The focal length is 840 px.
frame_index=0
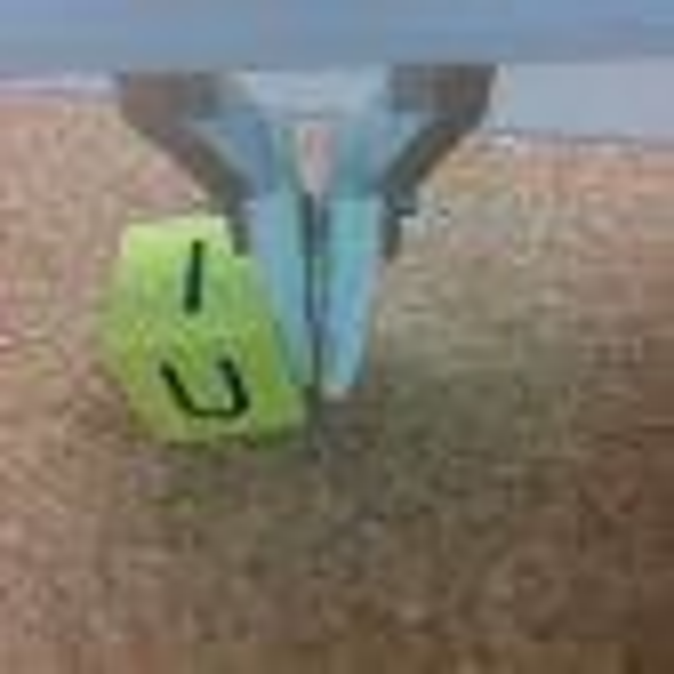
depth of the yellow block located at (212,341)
7.0 inches
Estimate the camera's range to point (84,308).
8.5 inches
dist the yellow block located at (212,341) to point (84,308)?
2.2 inches
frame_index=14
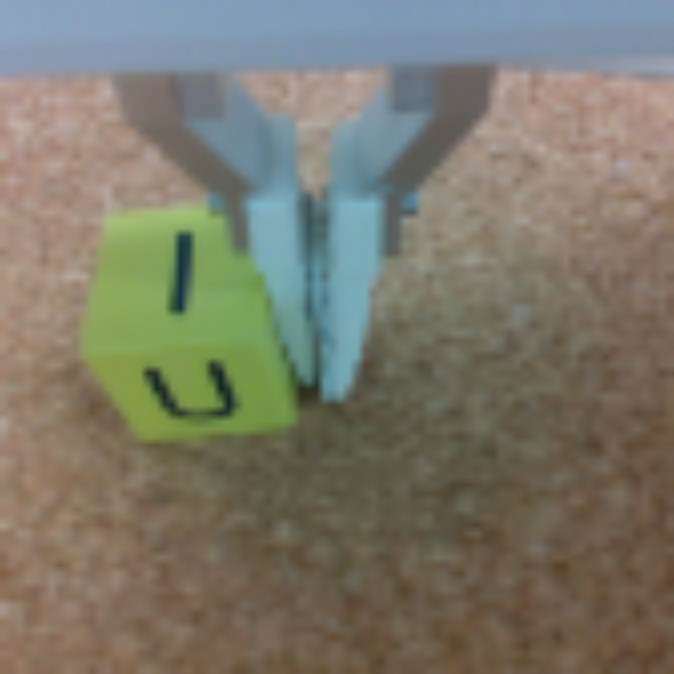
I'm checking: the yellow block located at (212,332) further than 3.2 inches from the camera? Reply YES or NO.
YES
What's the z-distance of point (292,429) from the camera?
7.1 inches
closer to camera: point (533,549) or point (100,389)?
point (533,549)
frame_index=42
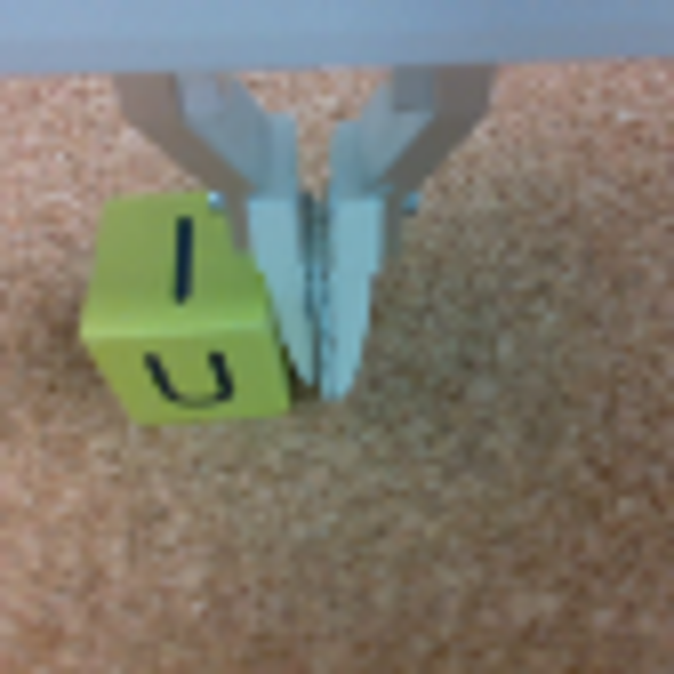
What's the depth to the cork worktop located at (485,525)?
6.6 inches
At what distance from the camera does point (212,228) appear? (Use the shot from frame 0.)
7.5 inches
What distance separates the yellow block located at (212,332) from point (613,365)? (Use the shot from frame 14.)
3.4 inches
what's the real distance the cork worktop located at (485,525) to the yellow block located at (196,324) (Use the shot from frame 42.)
2.7 inches
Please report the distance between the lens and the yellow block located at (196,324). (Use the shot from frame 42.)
6.6 inches
